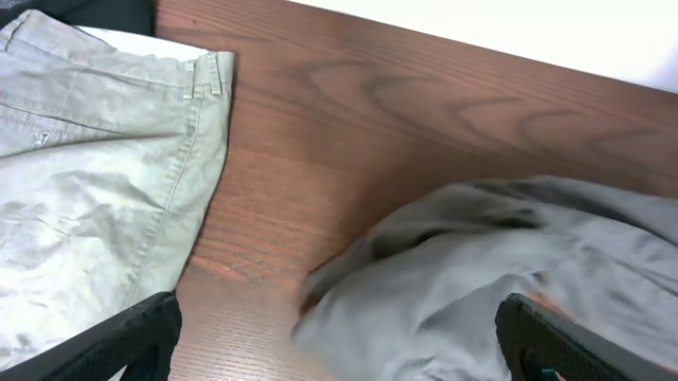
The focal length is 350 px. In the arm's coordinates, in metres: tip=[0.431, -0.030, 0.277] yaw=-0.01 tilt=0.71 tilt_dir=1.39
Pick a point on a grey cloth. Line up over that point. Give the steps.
Grey cloth: pixel (113, 115)
Where the gripper would land: (302, 285)
Error right in the picture ≈ -0.202 m
Error up in the picture ≈ 0.171 m
Picture right, in the arm's axes = (cos(yaw), sin(yaw)) = (cos(-0.01), sin(-0.01)) = (1.000, -0.010)
Picture up, in the arm's axes = (-sin(yaw), cos(yaw)) = (0.010, 1.000)
Move = error right × picture right + error up × picture up = -0.202 × (1.000, -0.010) + 0.171 × (0.010, 1.000) = (-0.200, 0.173) m
New position = tip + move = (0.431, -0.030) + (-0.200, 0.173) = (0.231, 0.143) m
Length of the move = √((-0.200)² + 0.173²) = 0.264 m
Lined up to begin with (within 0.02 m)? 0.264 ≥ 0.02, so no
